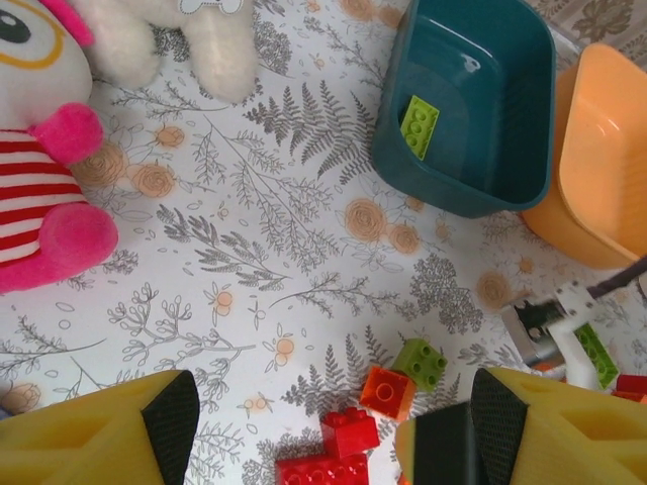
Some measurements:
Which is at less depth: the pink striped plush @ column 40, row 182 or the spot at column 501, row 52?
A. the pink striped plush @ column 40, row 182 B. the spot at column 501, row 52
A. the pink striped plush @ column 40, row 182
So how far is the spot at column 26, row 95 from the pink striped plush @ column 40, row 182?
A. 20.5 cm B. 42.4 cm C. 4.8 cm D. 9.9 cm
C. 4.8 cm
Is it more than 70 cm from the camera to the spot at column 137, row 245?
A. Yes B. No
B. No
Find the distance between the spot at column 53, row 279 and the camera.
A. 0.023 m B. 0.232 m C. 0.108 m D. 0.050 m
B. 0.232 m
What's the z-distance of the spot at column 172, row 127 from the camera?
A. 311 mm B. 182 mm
A. 311 mm
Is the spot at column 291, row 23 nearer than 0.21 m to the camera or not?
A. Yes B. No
B. No
